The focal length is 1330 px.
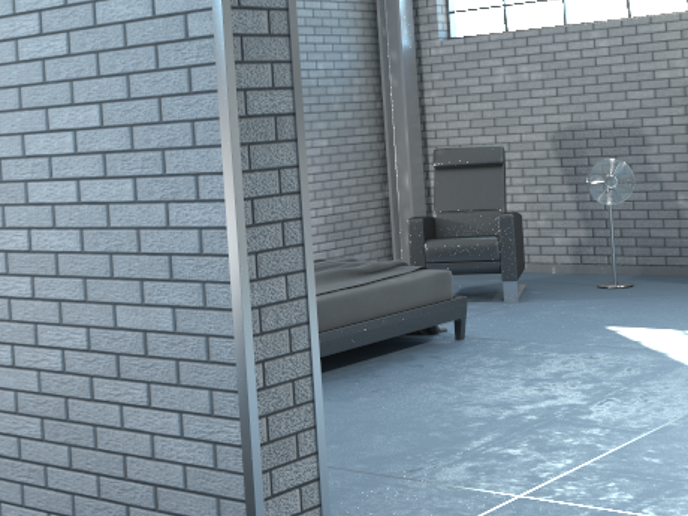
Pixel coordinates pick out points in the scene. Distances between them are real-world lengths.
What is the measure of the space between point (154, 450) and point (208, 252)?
0.61 metres

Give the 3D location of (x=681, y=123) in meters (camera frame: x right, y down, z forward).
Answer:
(2.55, -1.04, 10.37)

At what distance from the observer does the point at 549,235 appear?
1115cm

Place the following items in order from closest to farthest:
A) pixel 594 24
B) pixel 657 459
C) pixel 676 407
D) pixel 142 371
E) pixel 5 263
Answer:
pixel 142 371, pixel 5 263, pixel 657 459, pixel 676 407, pixel 594 24

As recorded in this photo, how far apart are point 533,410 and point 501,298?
373cm

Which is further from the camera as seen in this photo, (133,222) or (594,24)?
(594,24)

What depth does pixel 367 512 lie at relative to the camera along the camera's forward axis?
468 cm

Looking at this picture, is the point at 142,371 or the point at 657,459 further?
the point at 657,459

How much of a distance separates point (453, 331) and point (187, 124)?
202 inches

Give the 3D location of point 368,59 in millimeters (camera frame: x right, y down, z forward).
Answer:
(217, -1737, 11571)

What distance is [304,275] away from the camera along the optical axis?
3668mm

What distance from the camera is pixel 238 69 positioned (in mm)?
3440

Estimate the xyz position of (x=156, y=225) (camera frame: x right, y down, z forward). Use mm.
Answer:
(-514, -89, 3617)

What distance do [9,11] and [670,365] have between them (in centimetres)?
430

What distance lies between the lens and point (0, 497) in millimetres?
4168

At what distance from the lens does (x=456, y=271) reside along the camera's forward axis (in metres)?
9.66

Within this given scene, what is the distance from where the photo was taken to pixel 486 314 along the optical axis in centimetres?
908

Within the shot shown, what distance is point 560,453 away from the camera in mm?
5357

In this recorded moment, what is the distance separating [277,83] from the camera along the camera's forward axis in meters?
3.57

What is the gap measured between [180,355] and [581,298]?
6.35m

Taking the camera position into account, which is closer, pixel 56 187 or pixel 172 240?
pixel 172 240

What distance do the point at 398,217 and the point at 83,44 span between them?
8133mm

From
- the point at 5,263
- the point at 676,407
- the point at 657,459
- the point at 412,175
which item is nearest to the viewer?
the point at 5,263
